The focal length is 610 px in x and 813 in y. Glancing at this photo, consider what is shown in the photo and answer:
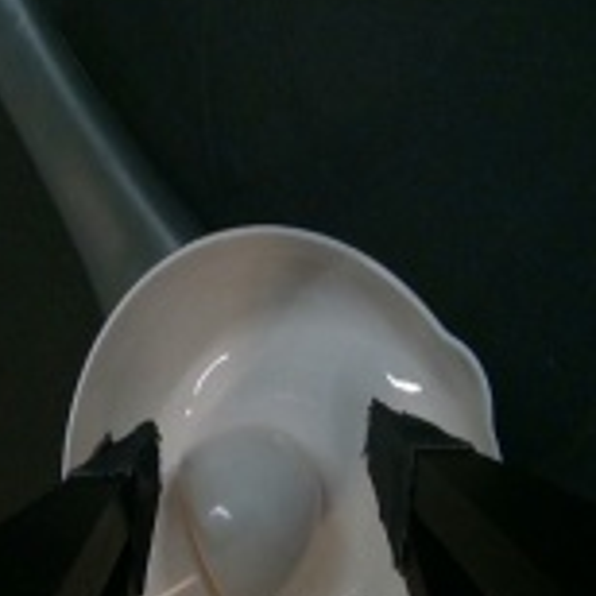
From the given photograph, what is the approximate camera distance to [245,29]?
0.575ft

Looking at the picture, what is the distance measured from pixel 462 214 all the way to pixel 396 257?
1.8cm

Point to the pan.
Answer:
(280, 458)

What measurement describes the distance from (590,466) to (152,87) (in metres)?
0.142

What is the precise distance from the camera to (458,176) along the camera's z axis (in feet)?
0.532

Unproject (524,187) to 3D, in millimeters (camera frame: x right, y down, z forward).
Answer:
(55, -20, 158)

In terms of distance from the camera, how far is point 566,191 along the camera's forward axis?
0.156 metres

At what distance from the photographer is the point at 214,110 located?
0.582 feet

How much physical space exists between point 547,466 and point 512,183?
54mm

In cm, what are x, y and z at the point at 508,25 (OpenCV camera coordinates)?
(5.1, -5.0, 15.8)

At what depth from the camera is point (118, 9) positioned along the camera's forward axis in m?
0.185

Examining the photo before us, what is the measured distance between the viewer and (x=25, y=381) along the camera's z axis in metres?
0.192

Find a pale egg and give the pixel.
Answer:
(261, 508)

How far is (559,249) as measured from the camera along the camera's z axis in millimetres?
157

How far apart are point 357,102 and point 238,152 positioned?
0.035m

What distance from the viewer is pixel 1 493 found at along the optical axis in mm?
196
